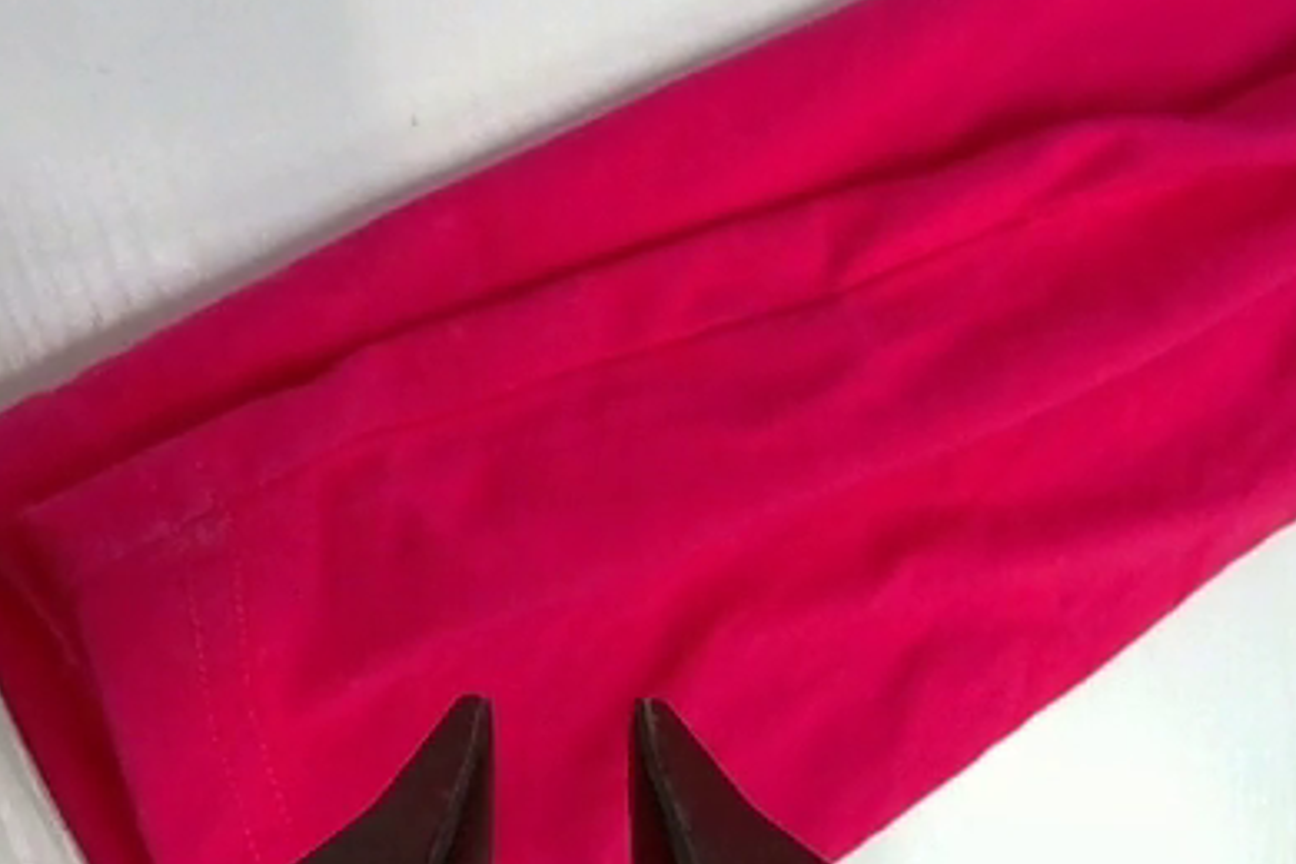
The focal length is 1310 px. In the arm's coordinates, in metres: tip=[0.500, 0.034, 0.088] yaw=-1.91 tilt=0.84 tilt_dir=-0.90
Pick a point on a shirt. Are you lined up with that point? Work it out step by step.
Shirt: at (849, 367)
Going straight down, the gripper lands at: (337, 614)
Error right in the picture ≈ 0.104 m
Error up in the picture ≈ 0.037 m
Picture right, in the arm's axes = (cos(yaw), sin(yaw)) = (cos(-1.91), sin(-1.91)) = (-0.333, -0.943)
Picture up, in the arm's axes = (-sin(yaw), cos(yaw)) = (0.943, -0.333)
Move = error right × picture right + error up × picture up = 0.104 × (-0.333, -0.943) + 0.037 × (0.943, -0.333) = (0.000, -0.110) m
Target = tip + move = (0.500, 0.034) + (0.000, -0.110) = (0.500, -0.076) m
Length of the move = √(0.000² + (-0.110)²) = 0.110 m
Lined up (within 0.02 m)? 0.110 ≥ 0.02, so no
